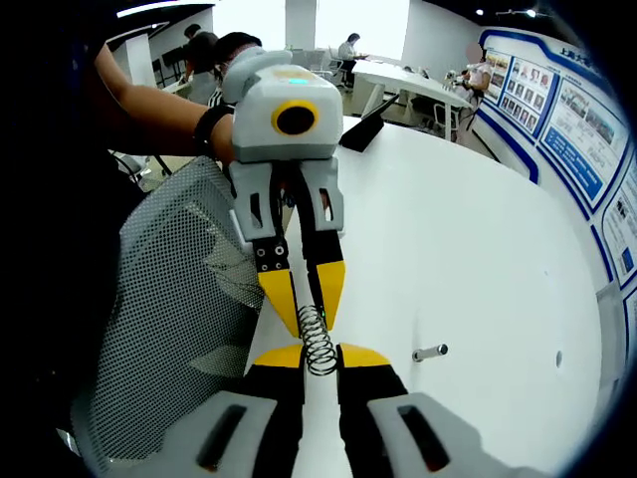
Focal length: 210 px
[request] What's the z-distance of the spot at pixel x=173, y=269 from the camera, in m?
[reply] 0.167 m
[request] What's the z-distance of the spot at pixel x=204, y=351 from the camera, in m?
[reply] 0.190 m
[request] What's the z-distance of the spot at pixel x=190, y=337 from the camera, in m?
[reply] 0.177 m
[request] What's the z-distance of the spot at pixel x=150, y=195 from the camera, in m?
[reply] 0.141 m
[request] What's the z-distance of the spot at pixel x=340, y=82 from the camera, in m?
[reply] 3.121 m
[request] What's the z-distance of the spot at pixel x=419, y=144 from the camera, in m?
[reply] 0.497 m
